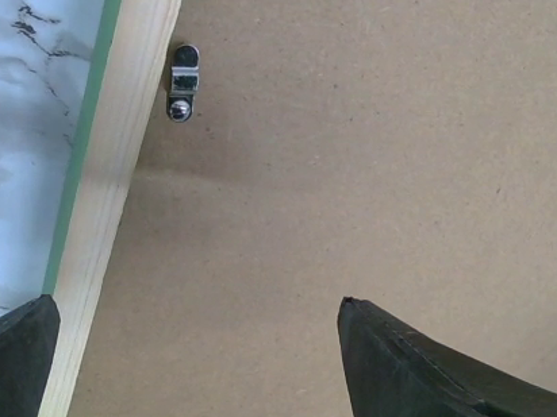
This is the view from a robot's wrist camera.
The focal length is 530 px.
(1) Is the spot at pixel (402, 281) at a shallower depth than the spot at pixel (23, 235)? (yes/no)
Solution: No
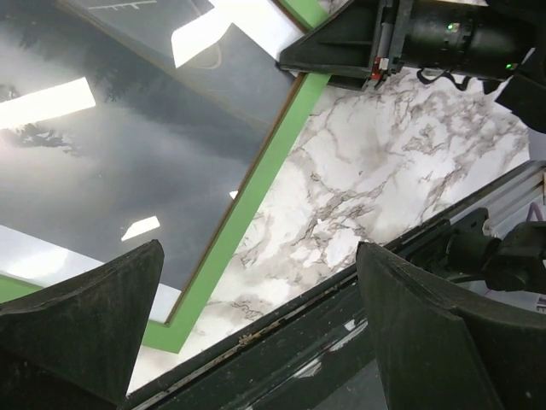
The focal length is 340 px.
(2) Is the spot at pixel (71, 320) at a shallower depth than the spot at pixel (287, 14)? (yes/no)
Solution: Yes
